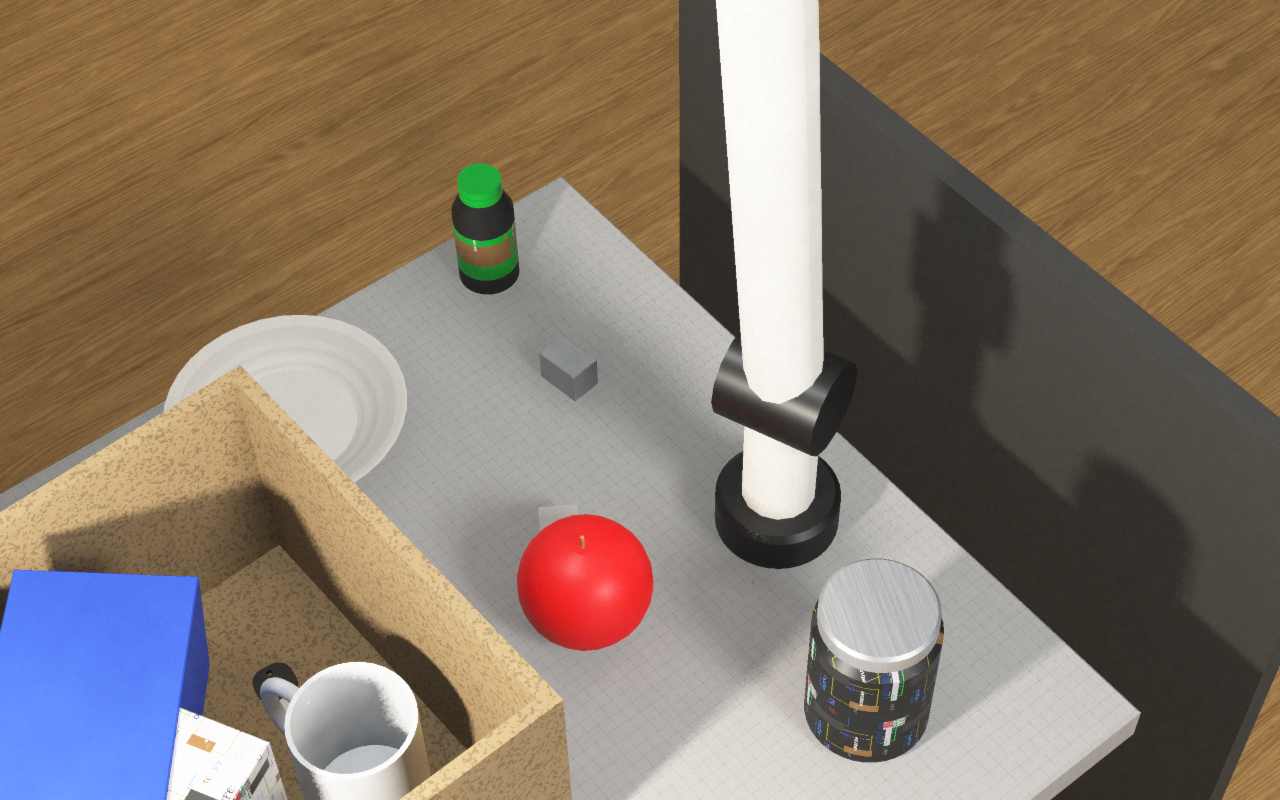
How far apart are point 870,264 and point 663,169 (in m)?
0.955

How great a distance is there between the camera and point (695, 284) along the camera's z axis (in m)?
1.749

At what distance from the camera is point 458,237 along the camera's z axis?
1444 millimetres

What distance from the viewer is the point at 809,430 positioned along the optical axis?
1.210 m

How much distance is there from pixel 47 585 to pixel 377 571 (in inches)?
7.18

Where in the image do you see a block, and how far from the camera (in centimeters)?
[568,368], 140.1 centimeters

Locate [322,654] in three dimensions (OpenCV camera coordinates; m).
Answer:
(-0.198, 0.158, 1.291)

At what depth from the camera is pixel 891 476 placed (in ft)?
5.374

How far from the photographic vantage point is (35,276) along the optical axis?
233.8 cm

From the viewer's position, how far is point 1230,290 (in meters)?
2.295

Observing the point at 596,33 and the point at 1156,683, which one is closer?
the point at 1156,683

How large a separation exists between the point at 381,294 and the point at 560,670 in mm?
340

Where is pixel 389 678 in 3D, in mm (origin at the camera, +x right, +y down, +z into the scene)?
(-142, 158, 1175)

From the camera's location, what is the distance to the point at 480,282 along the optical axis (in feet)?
4.819

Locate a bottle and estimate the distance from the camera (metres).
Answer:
[484,231], 1.427 metres

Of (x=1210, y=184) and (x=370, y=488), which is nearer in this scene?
(x=370, y=488)

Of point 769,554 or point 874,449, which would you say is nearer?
point 769,554

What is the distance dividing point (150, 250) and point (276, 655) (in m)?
1.166

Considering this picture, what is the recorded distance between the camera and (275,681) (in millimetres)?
1187
